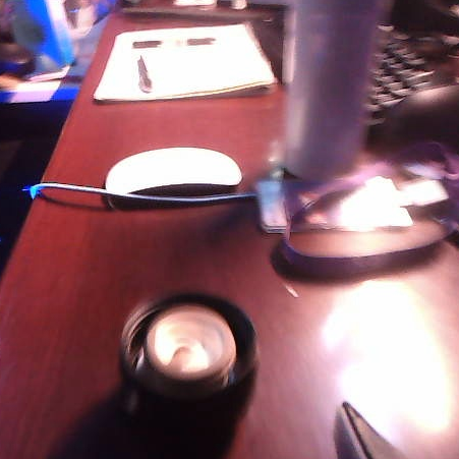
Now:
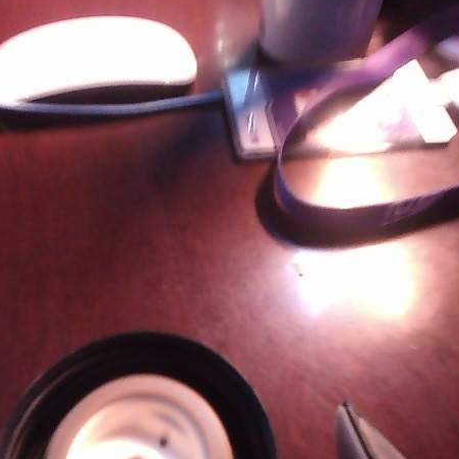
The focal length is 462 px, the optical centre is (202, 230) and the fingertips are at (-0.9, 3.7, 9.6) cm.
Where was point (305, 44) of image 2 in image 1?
[310, 165]
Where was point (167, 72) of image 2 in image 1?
[220, 179]
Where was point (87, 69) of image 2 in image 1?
[170, 176]
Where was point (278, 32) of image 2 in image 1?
[294, 158]
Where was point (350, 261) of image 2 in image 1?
[329, 291]
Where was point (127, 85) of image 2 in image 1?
[194, 187]
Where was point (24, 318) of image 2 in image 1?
[127, 306]
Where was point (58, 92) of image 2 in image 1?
[152, 189]
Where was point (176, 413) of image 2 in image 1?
[209, 328]
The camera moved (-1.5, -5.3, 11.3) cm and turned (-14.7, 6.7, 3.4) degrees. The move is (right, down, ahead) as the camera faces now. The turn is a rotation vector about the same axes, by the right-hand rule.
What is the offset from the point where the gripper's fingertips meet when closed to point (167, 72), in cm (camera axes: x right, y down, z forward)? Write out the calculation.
In image 1: (220, 179)
Lens distortion: small
Without the rotation = (220, 179) rotated by (14.7, -6.7, -3.4) degrees = (158, 53)
Parallax in y = 53 - 72 = -19 px
Pixels from centre = 53 - 230 = -177 px
Depth = (focal length * move down - pixels from centre * move ahead) / parallax = (462 * (-5.3) - (-177) * 11.3) / (-19) = (-2448.6 - (-2000.1)) / (-19) = -448.5 / (-19) = 23.6 cm
Right of the camera = (x - centre x) * depth / focal length = (167 - 202) * 23.6 / 462 = -1.8 cm
Down from the camera = (y - centre y) * depth / focal length = (72 - 230) * 23.6 / 462 = -8.1 cm
From the fingertips = (right, down, depth) - fingertips = (-1.8, -8.1, 23.6) - (-0.9, 3.7, 9.6) = (-0.9, -11.8, 14.0) cm
If I closed now, would that point be between the fingertips? no
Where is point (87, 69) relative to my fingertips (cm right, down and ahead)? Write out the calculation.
In image 1: (170, 176)
Lens distortion: small
Without the rotation = (170, 176) rotated by (14.7, -6.7, -3.4) degrees = (104, 51)
Parallax in y = 51 - 69 = -18 px
Pixels from centre = 51 - 230 = -179 px
Depth = (focal length * move down - pixels from centre * move ahead) / parallax = (462 * (-5.3) - (-179) * 11.3) / (-18) = (-2448.6 - (-2022.7)) / (-18) = -425.9 / (-18) = 23.7 cm
Right of the camera = (x - centre x) * depth / focal length = (87 - 202) * 23.7 / 462 = -5.9 cm
Down from the camera = (y - centre y) * depth / focal length = (69 - 230) * 23.7 / 462 = -8.3 cm
From the fingertips = (right, down, depth) - fingertips = (-5.9, -8.3, 23.7) - (-0.9, 3.7, 9.6) = (-5.0, -12.0, 14.1) cm
If I closed now, would that point be between the fingertips? no
